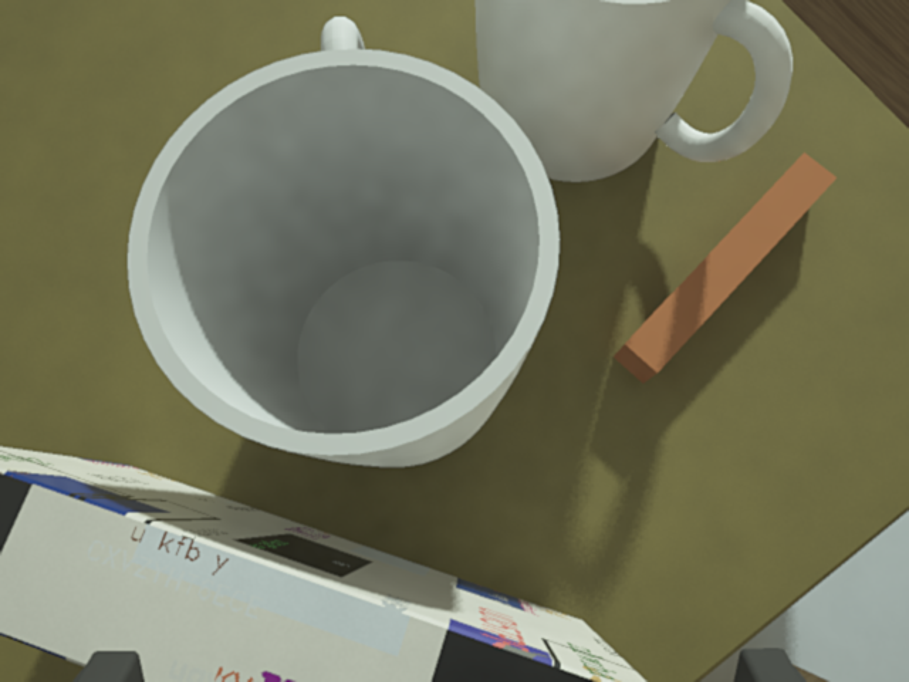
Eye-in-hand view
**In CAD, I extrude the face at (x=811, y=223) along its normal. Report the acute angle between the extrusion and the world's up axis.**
About 0 degrees.

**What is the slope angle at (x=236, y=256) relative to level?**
About 88 degrees.

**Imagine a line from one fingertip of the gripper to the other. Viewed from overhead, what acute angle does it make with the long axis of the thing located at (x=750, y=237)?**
About 46 degrees.

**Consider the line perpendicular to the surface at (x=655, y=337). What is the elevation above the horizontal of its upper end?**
About 90 degrees.

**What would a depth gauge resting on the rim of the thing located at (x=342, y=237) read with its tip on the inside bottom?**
About 0.12 m.

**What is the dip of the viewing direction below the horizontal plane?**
About 76 degrees.

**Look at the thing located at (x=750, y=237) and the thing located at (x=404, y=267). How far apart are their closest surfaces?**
About 0.04 m.

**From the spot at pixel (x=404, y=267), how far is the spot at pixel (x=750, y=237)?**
About 0.13 m.

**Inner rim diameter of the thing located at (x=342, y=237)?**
About 0.09 m.

